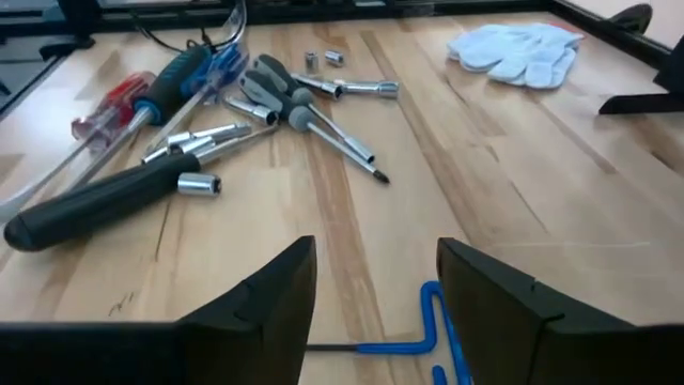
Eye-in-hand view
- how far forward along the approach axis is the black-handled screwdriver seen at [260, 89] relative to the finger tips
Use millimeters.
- 249 mm.
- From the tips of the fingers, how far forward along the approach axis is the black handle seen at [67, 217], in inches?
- 3.8 in.
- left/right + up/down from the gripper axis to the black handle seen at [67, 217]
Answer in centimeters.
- 18.3 cm left, 3.3 cm down.
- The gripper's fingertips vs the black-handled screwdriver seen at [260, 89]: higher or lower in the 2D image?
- Lower.
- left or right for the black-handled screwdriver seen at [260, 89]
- Left.
